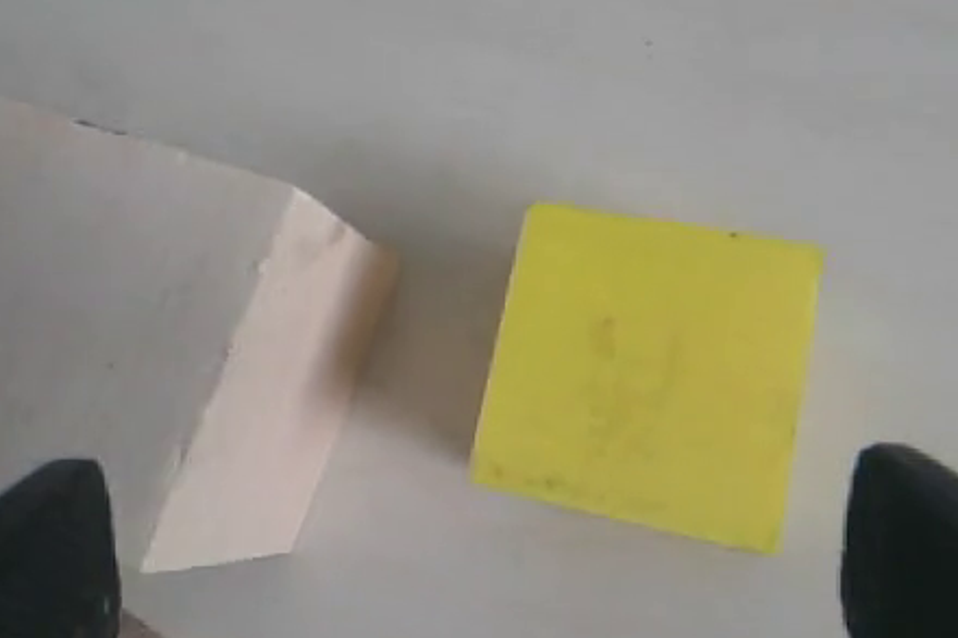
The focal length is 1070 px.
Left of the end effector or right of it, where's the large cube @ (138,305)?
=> The large cube @ (138,305)? left.
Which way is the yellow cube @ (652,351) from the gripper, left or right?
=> Easy: right.
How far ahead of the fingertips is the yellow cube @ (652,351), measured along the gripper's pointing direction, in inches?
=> About 3.5 in.
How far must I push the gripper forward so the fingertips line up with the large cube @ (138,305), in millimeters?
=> 96 mm ahead.
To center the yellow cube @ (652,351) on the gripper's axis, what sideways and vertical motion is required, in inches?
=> Shift 1.4 in to the right and 0.9 in down.
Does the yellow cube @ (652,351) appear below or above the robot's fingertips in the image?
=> In the image, the yellow cube @ (652,351) is above the robot's fingertips.
